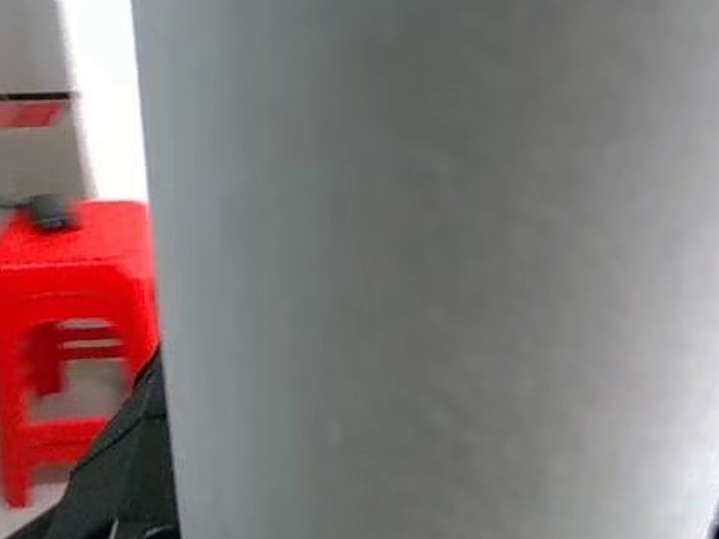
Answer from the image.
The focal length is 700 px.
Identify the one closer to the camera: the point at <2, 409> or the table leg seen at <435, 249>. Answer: The table leg seen at <435, 249>.
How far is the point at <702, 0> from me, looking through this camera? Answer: 39 mm.
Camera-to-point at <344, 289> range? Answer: 45 mm.
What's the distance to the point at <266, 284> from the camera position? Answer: 46 mm.
